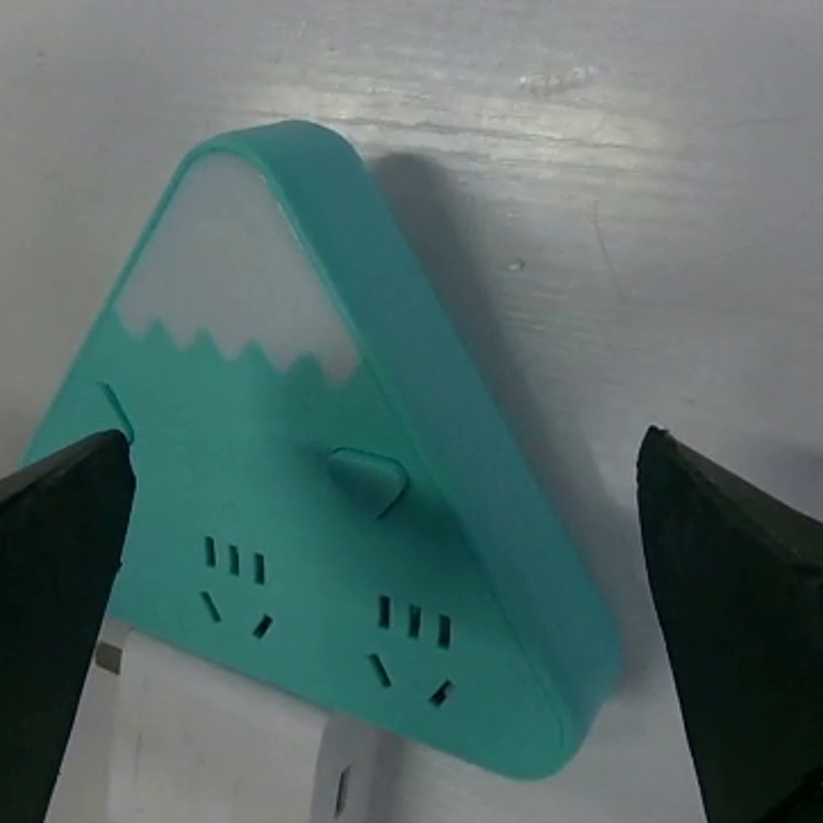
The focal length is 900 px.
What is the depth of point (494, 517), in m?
0.165
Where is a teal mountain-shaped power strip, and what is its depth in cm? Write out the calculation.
Position in the image: (351, 539)
Opposite edges: (148, 226), (435, 746)
Size in pixels = √((435 - 148)² + (746 - 226)²) = 594 px
Physical size ≈ 11.6 cm
Distance = focal length · physical size / size in pixels = 900 · 11.6 / 594 = 17.6 cm
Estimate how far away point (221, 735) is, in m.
0.196
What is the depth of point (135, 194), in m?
0.233
